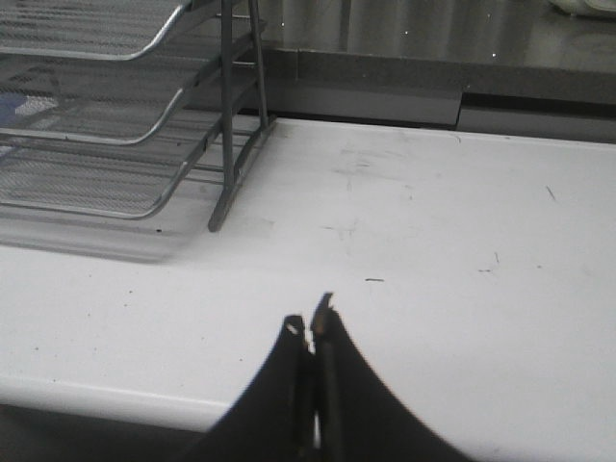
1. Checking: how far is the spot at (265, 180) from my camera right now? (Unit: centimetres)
52.6 centimetres, roughly.
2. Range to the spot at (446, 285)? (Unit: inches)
I'd estimate 15.2 inches.
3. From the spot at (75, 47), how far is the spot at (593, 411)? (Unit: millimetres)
Straight line: 429 millimetres.
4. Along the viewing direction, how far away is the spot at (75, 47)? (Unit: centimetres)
It's about 35.6 centimetres away.
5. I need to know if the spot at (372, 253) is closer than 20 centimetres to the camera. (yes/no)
no
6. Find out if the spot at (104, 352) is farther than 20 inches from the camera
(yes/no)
no
